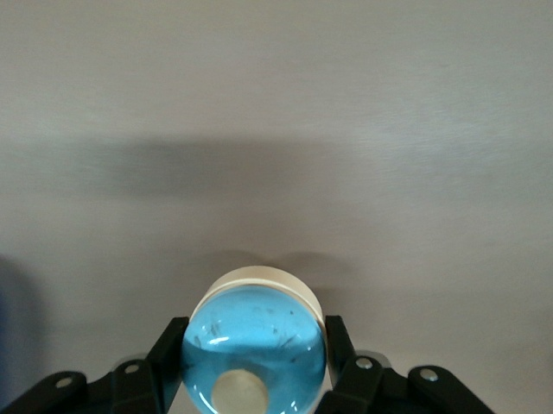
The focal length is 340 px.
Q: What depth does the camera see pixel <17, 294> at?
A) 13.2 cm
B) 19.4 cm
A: B)
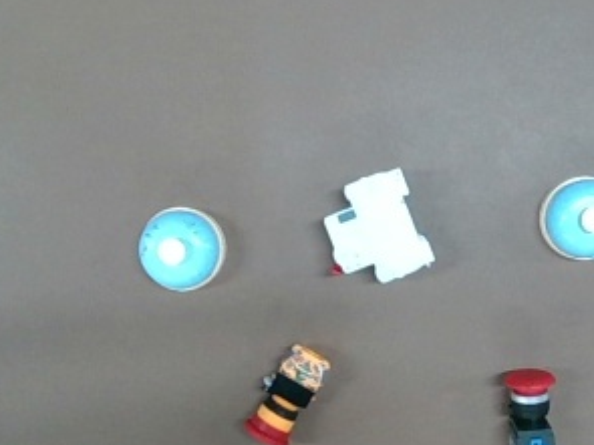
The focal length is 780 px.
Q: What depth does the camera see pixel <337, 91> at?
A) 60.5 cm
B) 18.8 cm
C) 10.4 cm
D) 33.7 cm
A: A)
